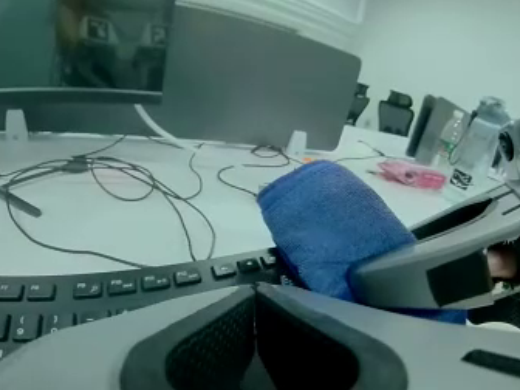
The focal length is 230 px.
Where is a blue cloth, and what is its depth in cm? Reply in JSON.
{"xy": [327, 220], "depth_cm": 13.5}
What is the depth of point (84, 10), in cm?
18.4
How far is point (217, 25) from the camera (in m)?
0.361
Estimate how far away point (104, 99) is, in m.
0.237
